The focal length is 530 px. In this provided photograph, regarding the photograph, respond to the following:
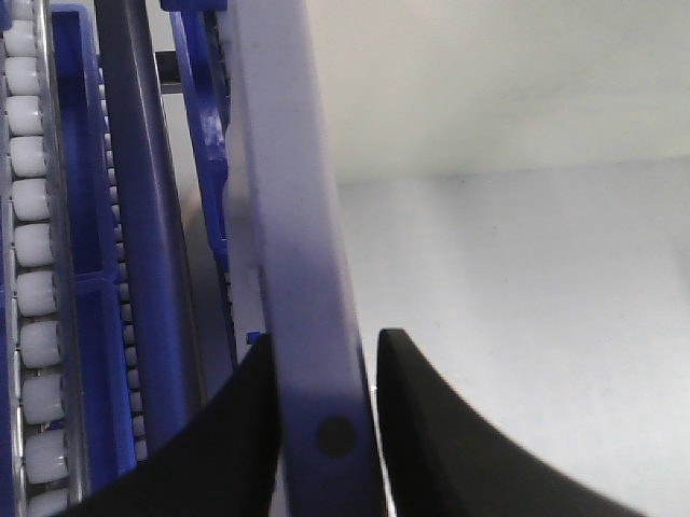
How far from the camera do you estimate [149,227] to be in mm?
311

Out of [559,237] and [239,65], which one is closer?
[239,65]

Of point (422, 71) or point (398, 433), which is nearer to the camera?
point (398, 433)

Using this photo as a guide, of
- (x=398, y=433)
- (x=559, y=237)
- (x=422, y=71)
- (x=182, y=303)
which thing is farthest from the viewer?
(x=559, y=237)

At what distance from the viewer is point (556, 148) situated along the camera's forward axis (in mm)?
339

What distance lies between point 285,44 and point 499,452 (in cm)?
8.4

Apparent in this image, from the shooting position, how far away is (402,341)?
10.5cm

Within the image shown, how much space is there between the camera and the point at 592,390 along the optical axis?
32.1 centimetres

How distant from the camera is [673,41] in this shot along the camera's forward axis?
9.85 inches

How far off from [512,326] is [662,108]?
0.511 ft

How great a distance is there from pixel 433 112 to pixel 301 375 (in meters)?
0.212

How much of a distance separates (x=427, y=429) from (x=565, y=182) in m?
0.329

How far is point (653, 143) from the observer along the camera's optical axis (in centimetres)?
36.1

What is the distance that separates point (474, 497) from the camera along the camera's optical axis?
63mm

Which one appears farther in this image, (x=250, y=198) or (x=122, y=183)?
(x=122, y=183)

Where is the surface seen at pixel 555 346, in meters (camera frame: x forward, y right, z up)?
(0.326, 0.136, -0.068)

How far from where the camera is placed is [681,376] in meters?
0.329

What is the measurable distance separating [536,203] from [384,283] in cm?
12.1

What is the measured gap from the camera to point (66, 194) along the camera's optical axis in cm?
36.5

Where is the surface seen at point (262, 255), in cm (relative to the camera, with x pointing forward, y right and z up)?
(9.9, -1.3, -0.4)

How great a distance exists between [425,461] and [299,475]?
1.00 inches

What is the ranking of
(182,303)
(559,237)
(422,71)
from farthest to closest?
(559,237) > (182,303) > (422,71)

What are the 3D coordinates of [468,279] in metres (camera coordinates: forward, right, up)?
(0.332, 0.085, -0.028)
